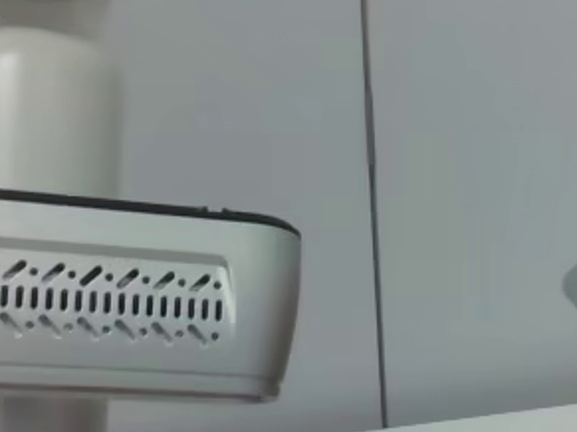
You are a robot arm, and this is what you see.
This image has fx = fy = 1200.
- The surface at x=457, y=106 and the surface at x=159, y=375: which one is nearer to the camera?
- The surface at x=159, y=375 is in front.
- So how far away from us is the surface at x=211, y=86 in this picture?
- Estimated at 700 mm.
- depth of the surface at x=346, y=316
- 754 mm.
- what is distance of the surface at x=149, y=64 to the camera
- About 692 mm from the camera.
